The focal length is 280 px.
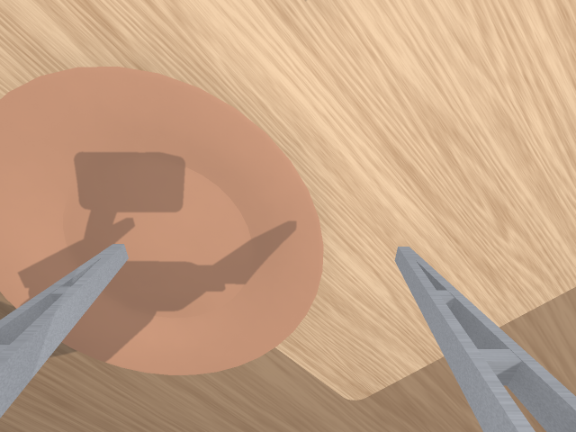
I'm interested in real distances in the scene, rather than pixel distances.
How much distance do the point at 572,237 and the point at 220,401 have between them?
350mm

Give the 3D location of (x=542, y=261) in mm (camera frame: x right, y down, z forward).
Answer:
(199, 36, 220)

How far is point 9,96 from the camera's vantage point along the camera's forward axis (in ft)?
0.497

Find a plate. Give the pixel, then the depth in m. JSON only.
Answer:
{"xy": [171, 211], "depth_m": 0.199}

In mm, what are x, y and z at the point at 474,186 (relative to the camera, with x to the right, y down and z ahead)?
(129, -20, 194)

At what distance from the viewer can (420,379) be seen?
0.284 metres

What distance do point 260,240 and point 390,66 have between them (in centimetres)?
13.8

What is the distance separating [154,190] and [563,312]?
0.350 meters

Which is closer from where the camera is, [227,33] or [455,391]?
[227,33]

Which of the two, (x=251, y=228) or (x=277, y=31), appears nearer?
(x=277, y=31)

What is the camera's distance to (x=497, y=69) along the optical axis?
163mm

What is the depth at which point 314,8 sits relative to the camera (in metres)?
0.151

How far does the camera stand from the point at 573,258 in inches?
8.63

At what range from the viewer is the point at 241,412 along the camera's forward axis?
1.011 ft

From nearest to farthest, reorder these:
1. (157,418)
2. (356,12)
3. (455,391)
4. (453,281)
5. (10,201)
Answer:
(356,12)
(10,201)
(453,281)
(455,391)
(157,418)

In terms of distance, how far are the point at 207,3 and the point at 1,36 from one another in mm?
118

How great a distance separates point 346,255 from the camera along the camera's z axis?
0.717 feet

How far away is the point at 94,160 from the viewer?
18.2 centimetres
